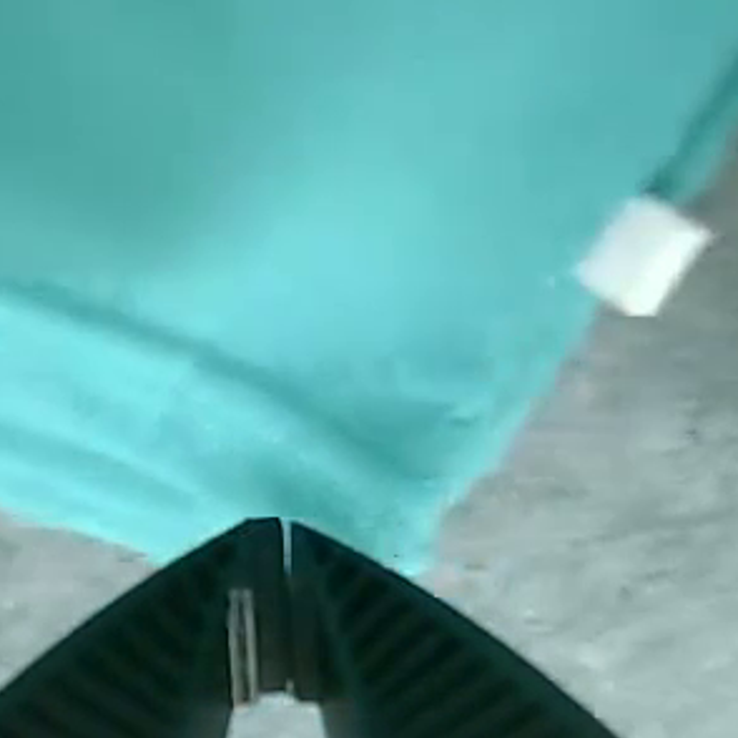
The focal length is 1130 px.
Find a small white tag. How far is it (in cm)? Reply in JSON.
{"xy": [646, 249], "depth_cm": 16.5}
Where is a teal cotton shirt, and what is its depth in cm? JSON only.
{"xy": [176, 79], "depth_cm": 14.9}
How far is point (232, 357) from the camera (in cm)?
16.7
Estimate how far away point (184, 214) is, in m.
0.158
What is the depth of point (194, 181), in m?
0.155
